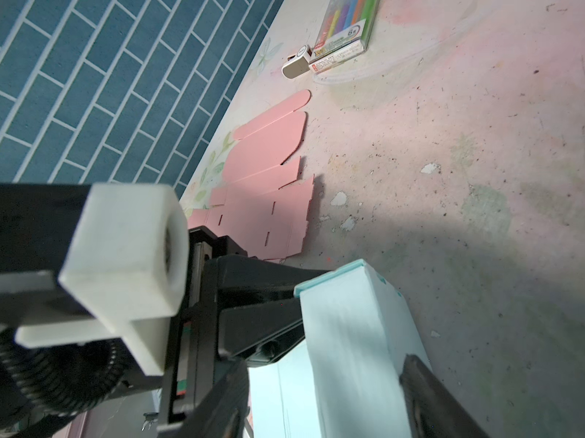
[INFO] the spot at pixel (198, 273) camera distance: 149 millimeters
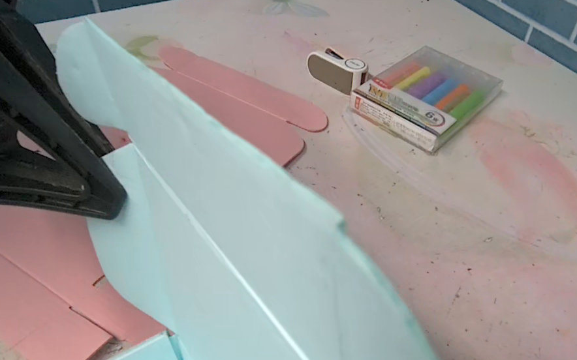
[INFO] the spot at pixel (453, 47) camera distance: 572 millimeters
